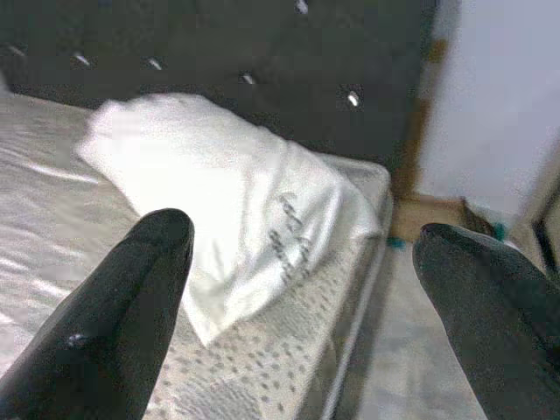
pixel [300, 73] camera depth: 87.2 cm
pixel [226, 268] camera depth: 53.8 cm
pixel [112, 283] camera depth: 6.5 cm
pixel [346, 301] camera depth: 59.9 cm
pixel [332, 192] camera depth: 62.8 cm
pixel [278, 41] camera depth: 85.3 cm
